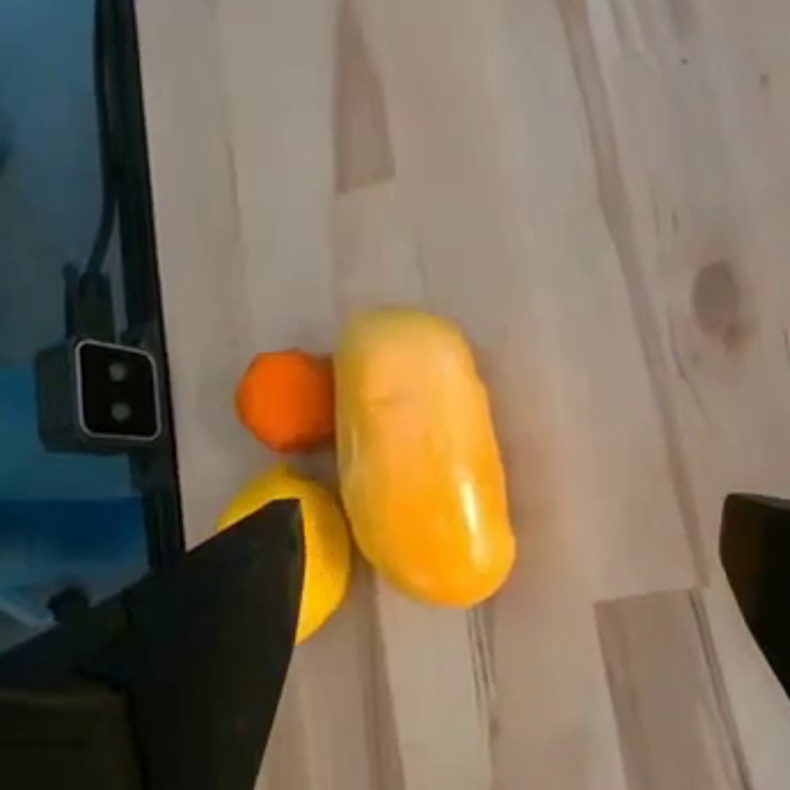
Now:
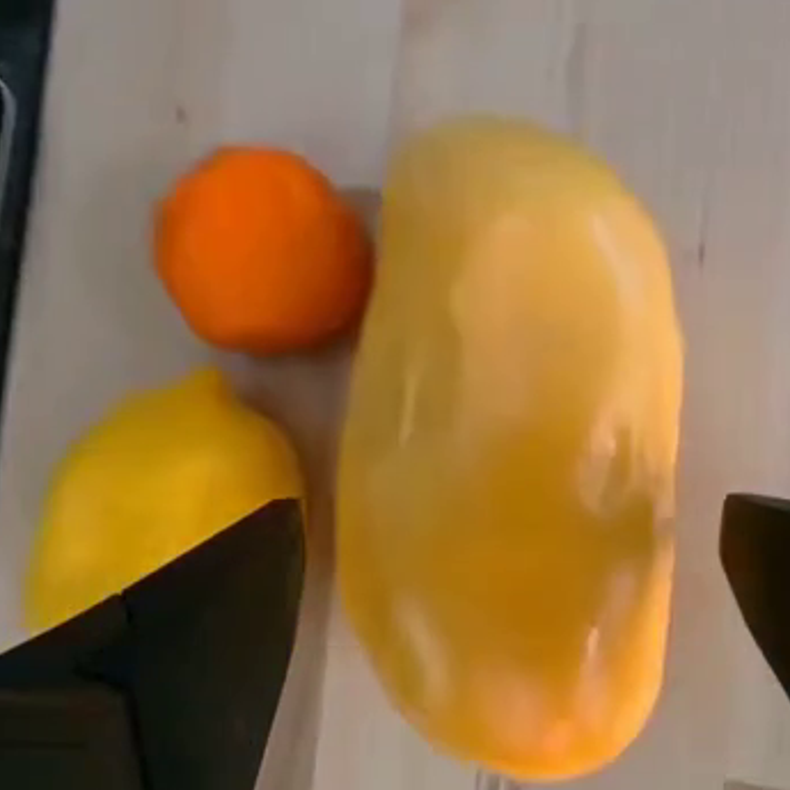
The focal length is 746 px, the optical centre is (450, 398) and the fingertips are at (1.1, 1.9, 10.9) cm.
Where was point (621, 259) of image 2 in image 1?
[443, 359]
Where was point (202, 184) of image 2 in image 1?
[253, 376]
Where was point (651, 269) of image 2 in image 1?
[460, 359]
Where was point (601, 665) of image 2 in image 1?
[480, 543]
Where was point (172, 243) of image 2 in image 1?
[247, 409]
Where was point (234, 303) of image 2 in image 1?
[283, 430]
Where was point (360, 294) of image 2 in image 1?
[332, 406]
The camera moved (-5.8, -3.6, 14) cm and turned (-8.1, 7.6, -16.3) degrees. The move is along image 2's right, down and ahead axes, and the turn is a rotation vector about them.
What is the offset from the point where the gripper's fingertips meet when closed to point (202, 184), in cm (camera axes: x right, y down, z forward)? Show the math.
In image 1: (253, 376)
Lens distortion: small, but the parallax is too slight for a reliable depth
Depth ≈ 14.7 cm
Right of the camera = (x - centre x) · depth / focal length = (202 - 450) · 14.7 / 746 = -4.9 cm
Down from the camera = (y - centre y) · depth / focal length = (184 - 398) · 14.7 / 746 = -4.2 cm
From the fingertips = (right, down, depth) - fingertips = (-4.9, -4.2, 14.7) - (1.1, 1.9, 10.9) = (-6.0, -6.1, 3.8) cm
Would closing now pinch that exact spot? no
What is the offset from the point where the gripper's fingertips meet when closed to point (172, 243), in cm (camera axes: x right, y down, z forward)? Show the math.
In image 1: (247, 409)
Lens distortion: small, but the parallax is too slight for a reliable depth
Depth ≈ 14.9 cm
Right of the camera = (x - centre x) · depth / focal length = (172 - 450) · 14.9 / 746 = -5.6 cm
Down from the camera = (y - centre y) · depth / focal length = (243 - 398) · 14.9 / 746 = -3.1 cm
From the fingertips = (right, down, depth) - fingertips = (-5.6, -3.1, 14.9) - (1.1, 1.9, 10.9) = (-6.7, -5.0, 4.0) cm
Would closing now pinch that exact spot? no
